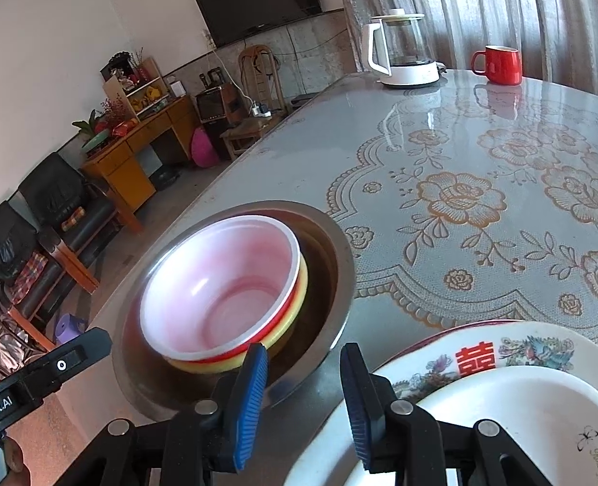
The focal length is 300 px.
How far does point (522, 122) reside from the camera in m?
0.331

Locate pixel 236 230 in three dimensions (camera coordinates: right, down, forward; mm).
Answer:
(-46, -10, 217)

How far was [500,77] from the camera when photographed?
0.458 metres

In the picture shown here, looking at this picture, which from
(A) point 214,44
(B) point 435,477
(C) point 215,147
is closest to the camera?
(B) point 435,477

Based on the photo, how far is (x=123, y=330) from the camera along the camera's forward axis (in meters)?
0.177

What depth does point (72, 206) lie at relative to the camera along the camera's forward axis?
1.956m

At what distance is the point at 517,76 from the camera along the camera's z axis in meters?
0.436

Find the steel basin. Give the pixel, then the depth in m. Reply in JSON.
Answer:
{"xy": [334, 263], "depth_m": 0.169}

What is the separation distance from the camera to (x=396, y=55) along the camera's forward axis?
0.496 meters

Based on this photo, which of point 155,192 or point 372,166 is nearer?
point 372,166

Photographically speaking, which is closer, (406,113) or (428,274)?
(428,274)

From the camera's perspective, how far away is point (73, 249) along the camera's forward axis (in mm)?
1813

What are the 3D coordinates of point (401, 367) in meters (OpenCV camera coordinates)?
(0.047, 0.056, 0.119)

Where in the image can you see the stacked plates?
[550, 417]

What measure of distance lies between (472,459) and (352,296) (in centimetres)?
9.7

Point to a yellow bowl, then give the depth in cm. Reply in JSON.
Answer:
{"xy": [286, 319], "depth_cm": 14.9}

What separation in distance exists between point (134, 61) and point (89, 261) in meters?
2.064

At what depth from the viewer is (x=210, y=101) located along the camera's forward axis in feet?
7.441

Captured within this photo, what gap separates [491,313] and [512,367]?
64mm

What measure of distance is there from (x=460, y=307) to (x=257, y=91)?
2.349 m
